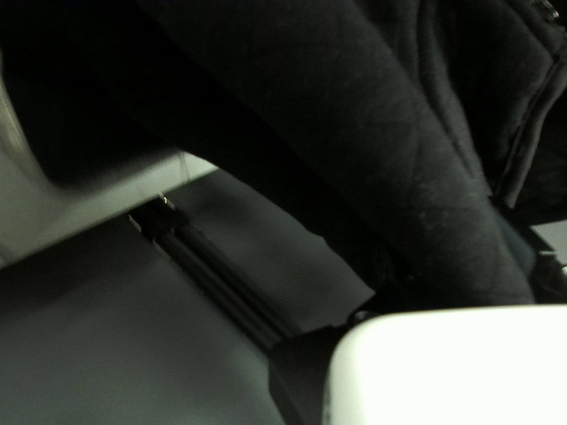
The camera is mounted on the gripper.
> Distance of the surface at column 6, row 292 from camera < 30 inches? (Y/N)
Y
> Could you estimate how far the surface at column 558, row 128 is from the camera (inches)? Round it. Number only.
7
> Tell me which of the surface at column 354, row 348 and the surface at column 464, row 61 is more distant from the lens.
surface at column 464, row 61
> Going by depth from the camera, is the surface at column 30, row 245 the nearer one relative to the surface at column 433, row 257? (Y/N)
N
> Give me the range from the camera to the surface at column 8, row 214. (in inches) Round it. Number only.
12
